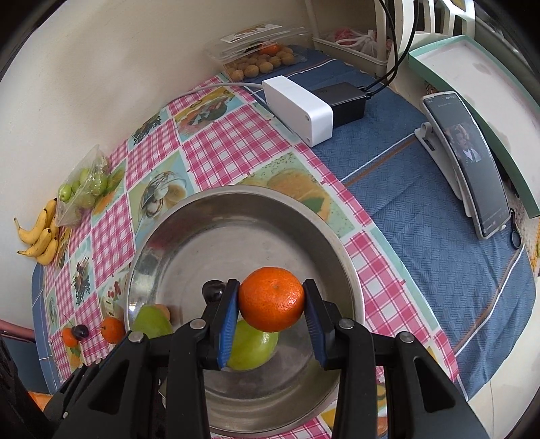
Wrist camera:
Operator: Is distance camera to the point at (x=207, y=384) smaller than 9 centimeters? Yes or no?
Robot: no
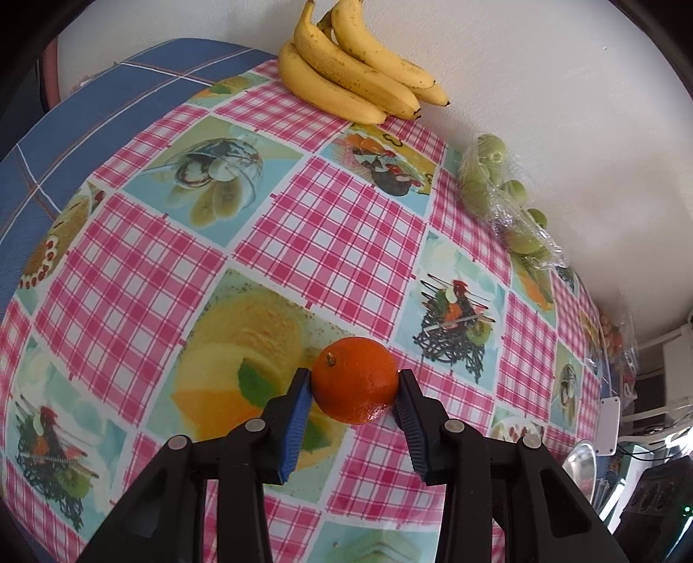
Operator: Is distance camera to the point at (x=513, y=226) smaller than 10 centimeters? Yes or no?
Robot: no
